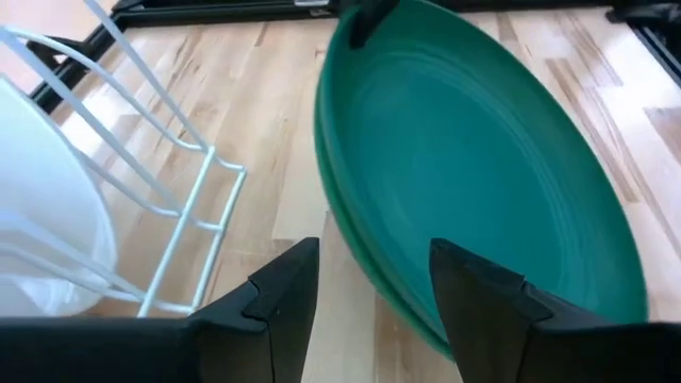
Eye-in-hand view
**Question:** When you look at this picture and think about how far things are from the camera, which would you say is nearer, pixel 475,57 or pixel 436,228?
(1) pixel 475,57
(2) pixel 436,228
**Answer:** 2

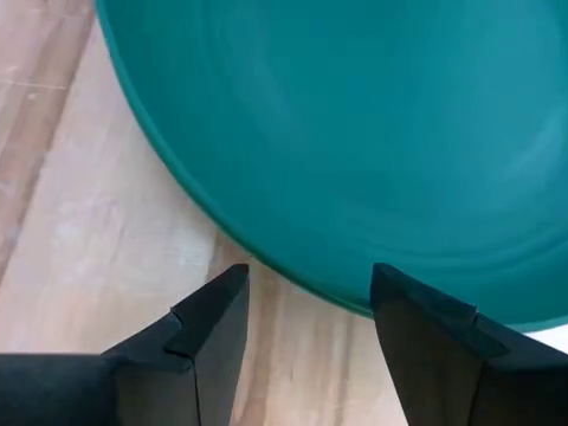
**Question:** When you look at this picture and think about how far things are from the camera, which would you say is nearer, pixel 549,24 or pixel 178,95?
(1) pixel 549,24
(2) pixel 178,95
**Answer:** 2

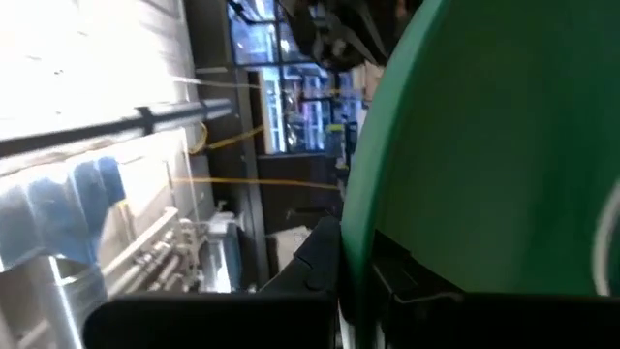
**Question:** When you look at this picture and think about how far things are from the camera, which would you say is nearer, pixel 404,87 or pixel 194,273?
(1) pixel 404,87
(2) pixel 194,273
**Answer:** 1

